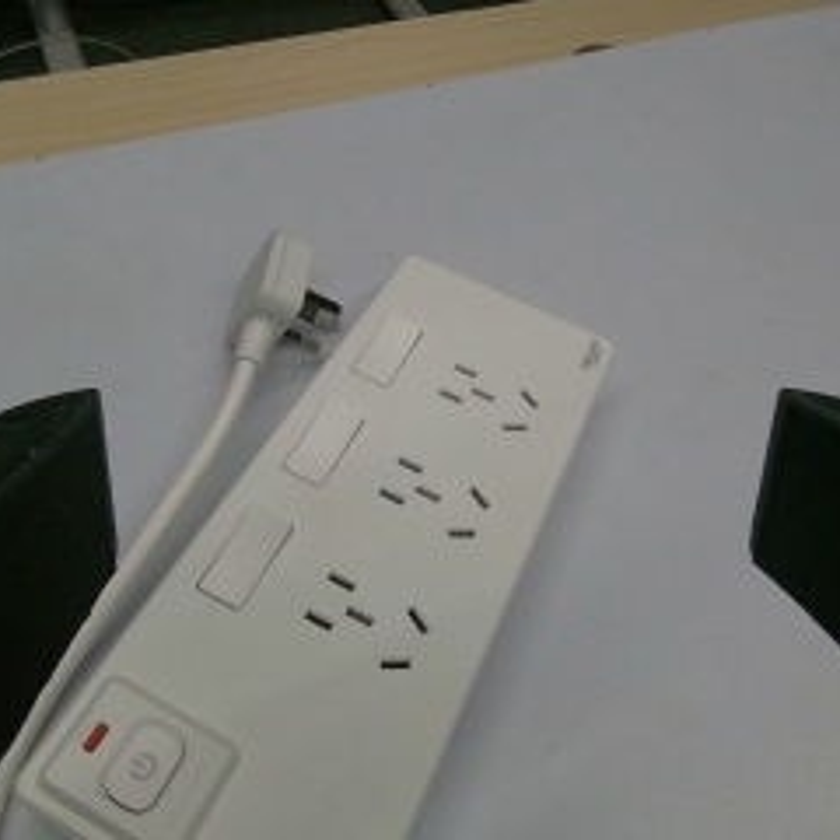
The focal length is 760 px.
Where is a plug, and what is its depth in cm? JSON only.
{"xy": [278, 313], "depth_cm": 26.1}
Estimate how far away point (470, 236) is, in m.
0.335
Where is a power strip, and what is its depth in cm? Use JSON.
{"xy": [257, 722], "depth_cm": 18.6}
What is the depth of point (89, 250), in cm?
30.6
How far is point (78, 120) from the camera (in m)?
0.386
